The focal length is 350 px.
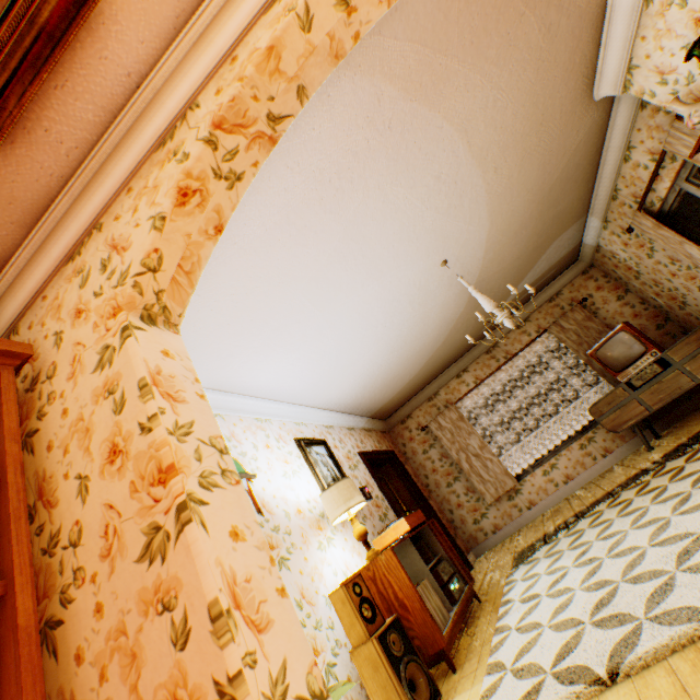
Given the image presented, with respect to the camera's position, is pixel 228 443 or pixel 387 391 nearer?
pixel 228 443

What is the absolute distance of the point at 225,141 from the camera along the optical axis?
1.61m

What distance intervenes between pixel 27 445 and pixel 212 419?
931mm

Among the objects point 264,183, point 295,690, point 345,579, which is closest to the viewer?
point 295,690

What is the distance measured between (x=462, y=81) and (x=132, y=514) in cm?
338

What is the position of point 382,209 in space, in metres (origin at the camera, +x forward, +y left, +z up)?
(3.19, -0.29, 1.28)

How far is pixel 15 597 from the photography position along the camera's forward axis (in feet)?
3.59

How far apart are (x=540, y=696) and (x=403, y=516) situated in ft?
7.67

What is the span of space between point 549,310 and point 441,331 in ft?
9.25

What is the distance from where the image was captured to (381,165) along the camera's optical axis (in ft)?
9.27

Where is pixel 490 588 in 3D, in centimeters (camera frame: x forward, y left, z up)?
(422, -170, -288)

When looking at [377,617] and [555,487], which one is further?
[555,487]

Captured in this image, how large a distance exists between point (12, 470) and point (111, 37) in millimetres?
1859

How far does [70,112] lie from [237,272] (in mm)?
1354

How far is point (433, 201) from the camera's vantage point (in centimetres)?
348

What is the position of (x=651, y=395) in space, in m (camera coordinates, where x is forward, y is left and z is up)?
(5.19, -4.47, -0.67)

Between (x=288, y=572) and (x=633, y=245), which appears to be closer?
(x=288, y=572)

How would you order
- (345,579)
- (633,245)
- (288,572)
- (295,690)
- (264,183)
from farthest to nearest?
1. (633,245)
2. (345,579)
3. (288,572)
4. (264,183)
5. (295,690)

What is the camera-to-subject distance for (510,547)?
562cm

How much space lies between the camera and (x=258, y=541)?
1.22 meters

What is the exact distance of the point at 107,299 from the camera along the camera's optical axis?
161 centimetres

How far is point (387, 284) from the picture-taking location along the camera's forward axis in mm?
4125

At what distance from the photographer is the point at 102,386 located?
4.79 feet
